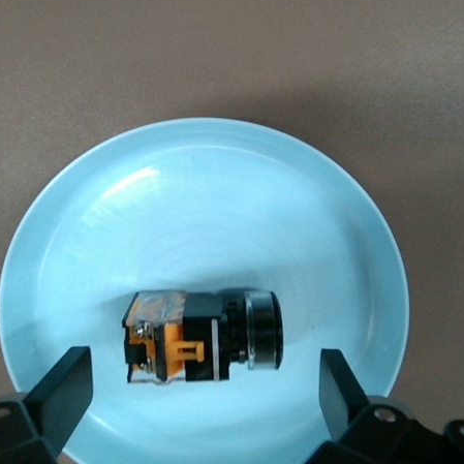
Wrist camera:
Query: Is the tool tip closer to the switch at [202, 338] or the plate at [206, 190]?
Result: The switch
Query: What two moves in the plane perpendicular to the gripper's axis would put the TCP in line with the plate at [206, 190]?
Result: Left 0.1 cm / up 7.4 cm
